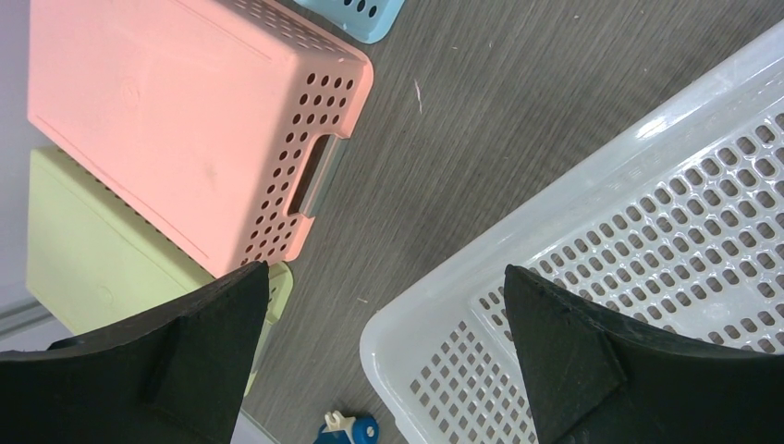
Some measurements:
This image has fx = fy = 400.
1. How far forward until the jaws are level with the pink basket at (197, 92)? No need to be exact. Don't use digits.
one hundred seventy-one millimetres
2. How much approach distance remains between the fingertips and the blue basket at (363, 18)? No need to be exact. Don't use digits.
two hundred one millimetres
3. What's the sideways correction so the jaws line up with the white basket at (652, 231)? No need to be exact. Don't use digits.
one hundred seventy-two millimetres right
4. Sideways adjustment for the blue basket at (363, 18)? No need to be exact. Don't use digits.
seventeen millimetres left
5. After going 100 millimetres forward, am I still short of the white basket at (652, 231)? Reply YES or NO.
NO
